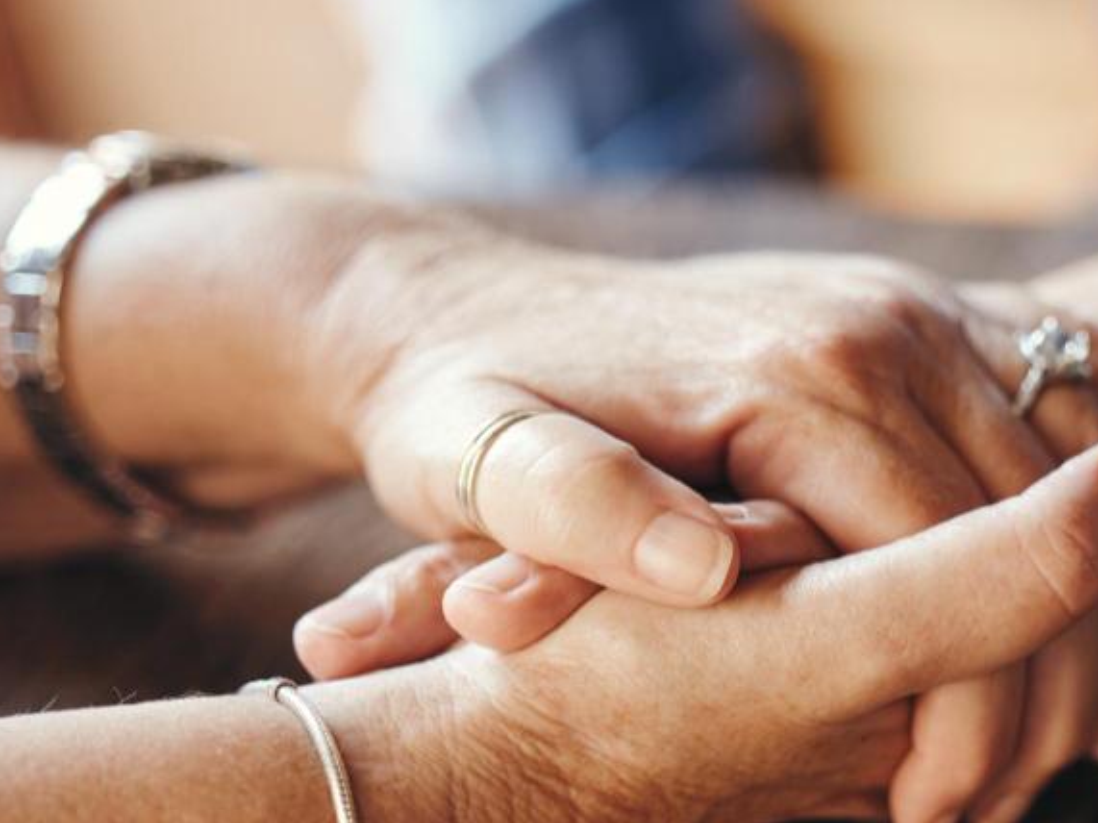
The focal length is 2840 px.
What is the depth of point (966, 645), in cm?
42.6
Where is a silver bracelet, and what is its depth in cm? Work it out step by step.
Pixel: (43, 312)
Edge pixels: (77, 485), (97, 139)
Size in the image = √((97 − 77)² + (485 − 139)²) = 347 px
Real size ≈ 6.4 cm
Depth = focal length × real size / size in the image = 2840 × 6.4 / 347 = 52.4 cm
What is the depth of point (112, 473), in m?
0.533
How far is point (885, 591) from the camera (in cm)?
42.7
